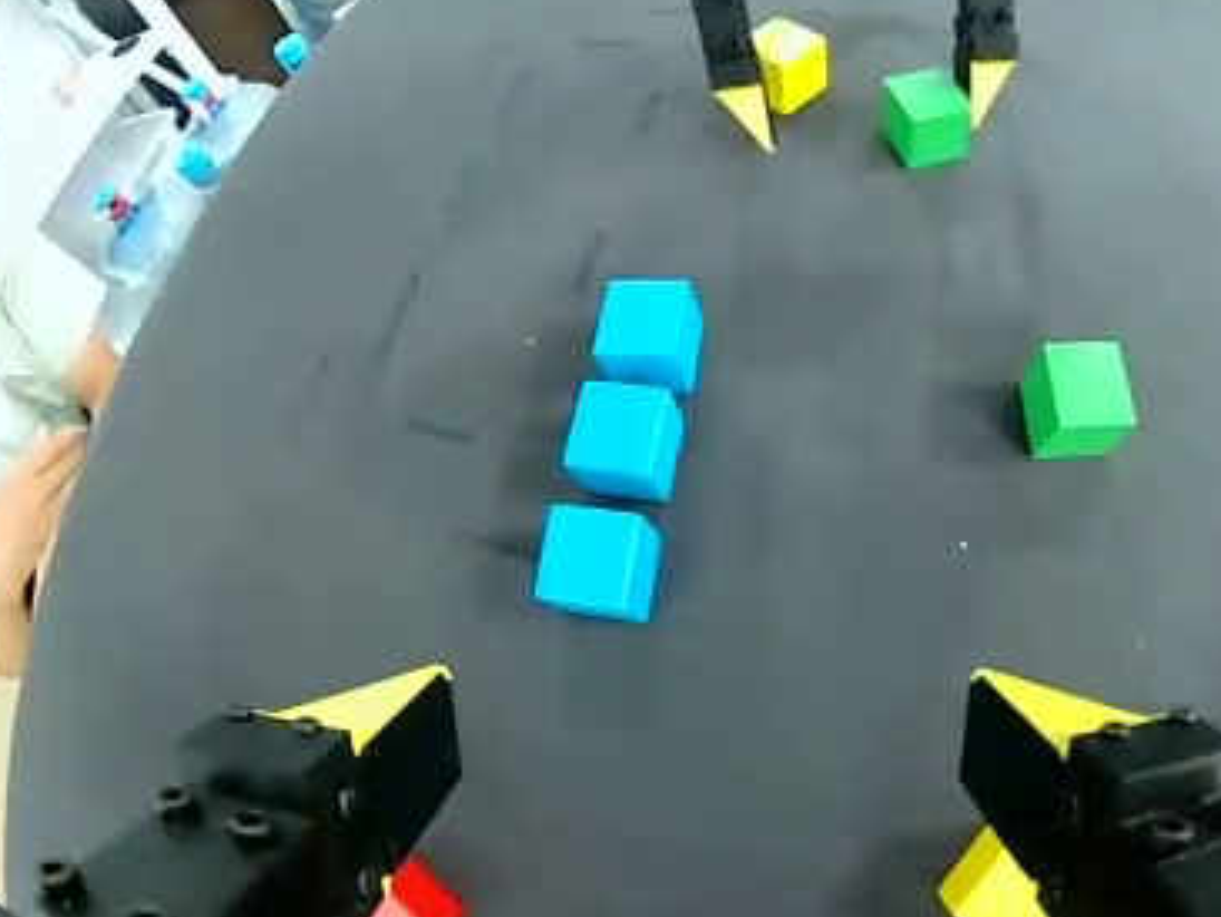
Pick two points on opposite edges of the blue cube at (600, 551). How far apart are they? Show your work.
Real size ≈ 3.3 cm
Endpoints: (590, 615), (607, 510)
Size in the image = sqrt((607 - 590)^2 + (615 - 510)^2) = 106 px
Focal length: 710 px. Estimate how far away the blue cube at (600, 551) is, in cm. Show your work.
Distance from the camera = focal length * real size / size in the image = 710 * 3.3 / 106 = 22.1 cm
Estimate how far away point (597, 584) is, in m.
0.204
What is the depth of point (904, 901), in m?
0.177
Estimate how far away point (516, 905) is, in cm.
19.2
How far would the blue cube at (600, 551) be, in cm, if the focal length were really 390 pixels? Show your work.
Distance from the camera = focal length * real size / size in the image = 390 * 3.3 / 106 = 12.1 cm
